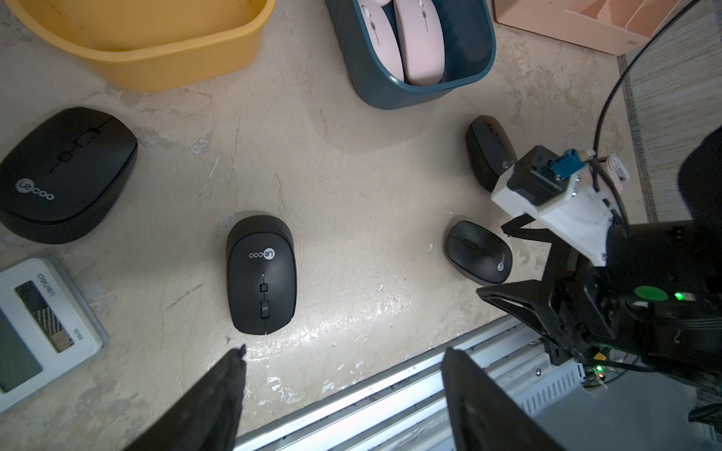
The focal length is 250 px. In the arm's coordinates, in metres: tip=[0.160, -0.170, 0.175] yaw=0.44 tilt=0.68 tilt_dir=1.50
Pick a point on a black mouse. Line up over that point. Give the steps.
Black mouse: at (66, 175)
Where the gripper would land: (293, 298)
Offset right in the picture ≈ -0.159 m
Offset up in the picture ≈ 0.088 m
Picture right, in the arm's axes = (cos(yaw), sin(yaw)) = (cos(0.44), sin(0.44)) = (0.905, 0.426)
Picture up, in the arm's axes = (-sin(yaw), cos(yaw)) = (-0.426, 0.905)
Move = offset right × picture right + offset up × picture up = -0.159 × (0.905, 0.426) + 0.088 × (-0.426, 0.905) = (-0.181, 0.012) m
New position = tip + move = (0.160, -0.170) + (-0.181, 0.012) = (-0.021, -0.158) m
Length of the move = √((-0.181)² + 0.012²) = 0.181 m
Lined up already (within 0.02 m)? 0.181 ≥ 0.02, so no
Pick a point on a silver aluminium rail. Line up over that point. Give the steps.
Silver aluminium rail: at (391, 394)
Where the gripper would land: (293, 298)
Offset right in the picture ≈ 0.111 m
Offset up in the picture ≈ -0.107 m
Picture right, in the arm's axes = (cos(yaw), sin(yaw)) = (cos(0.44), sin(0.44)) = (0.905, 0.426)
Picture up, in the arm's axes = (-sin(yaw), cos(yaw)) = (-0.426, 0.905)
Move = offset right × picture right + offset up × picture up = 0.111 × (0.905, 0.426) + (-0.107) × (-0.426, 0.905) = (0.146, -0.050) m
New position = tip + move = (0.160, -0.170) + (0.146, -0.050) = (0.306, -0.220) m
Length of the move = √(0.146² + (-0.050)²) = 0.154 m
Lined up already (within 0.02 m)? 0.154 ≥ 0.02, so no
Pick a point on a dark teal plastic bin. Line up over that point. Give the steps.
Dark teal plastic bin: at (391, 94)
Where the gripper would land: (293, 298)
Offset right in the picture ≈ 0.084 m
Offset up in the picture ≈ 0.181 m
Picture right, in the arm's axes = (cos(yaw), sin(yaw)) = (cos(0.44), sin(0.44)) = (0.905, 0.426)
Picture up, in the arm's axes = (-sin(yaw), cos(yaw)) = (-0.426, 0.905)
Move = offset right × picture right + offset up × picture up = 0.084 × (0.905, 0.426) + 0.181 × (-0.426, 0.905) = (-0.001, 0.200) m
New position = tip + move = (0.160, -0.170) + (-0.001, 0.200) = (0.159, 0.030) m
Length of the move = √((-0.001)² + 0.200²) = 0.200 m
Lined up already (within 0.02 m)? 0.200 ≥ 0.02, so no
